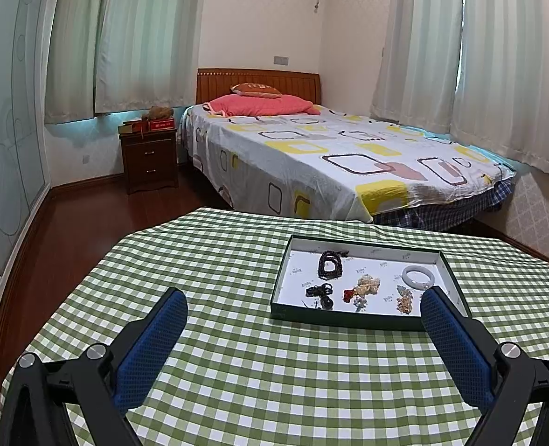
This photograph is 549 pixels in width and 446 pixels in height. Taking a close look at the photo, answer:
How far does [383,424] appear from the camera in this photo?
0.863 ft

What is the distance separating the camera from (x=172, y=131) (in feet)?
6.687

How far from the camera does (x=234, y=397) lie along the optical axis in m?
0.307

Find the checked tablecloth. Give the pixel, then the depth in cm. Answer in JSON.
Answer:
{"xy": [286, 414], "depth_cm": 28.8}

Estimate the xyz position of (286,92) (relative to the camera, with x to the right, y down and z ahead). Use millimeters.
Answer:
(98, -1330, 2734)

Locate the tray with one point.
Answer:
(284, 274)

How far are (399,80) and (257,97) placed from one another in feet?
3.835

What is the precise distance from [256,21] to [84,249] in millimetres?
2458

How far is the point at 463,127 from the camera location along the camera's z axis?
157.5 centimetres

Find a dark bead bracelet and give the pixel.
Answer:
(330, 264)

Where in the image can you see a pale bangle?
(419, 277)

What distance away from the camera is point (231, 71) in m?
2.377

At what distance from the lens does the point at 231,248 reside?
60.8 cm

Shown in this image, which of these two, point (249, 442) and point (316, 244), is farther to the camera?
point (316, 244)

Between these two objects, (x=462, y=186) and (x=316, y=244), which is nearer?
(x=316, y=244)

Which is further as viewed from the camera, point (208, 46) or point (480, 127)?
point (208, 46)

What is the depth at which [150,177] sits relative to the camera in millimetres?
2124

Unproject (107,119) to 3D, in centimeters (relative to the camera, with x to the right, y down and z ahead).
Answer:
(-143.7, -84.3, 203.1)

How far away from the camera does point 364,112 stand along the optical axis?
243.4 cm

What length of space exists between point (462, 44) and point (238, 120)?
1.697 m

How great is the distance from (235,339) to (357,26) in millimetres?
2861
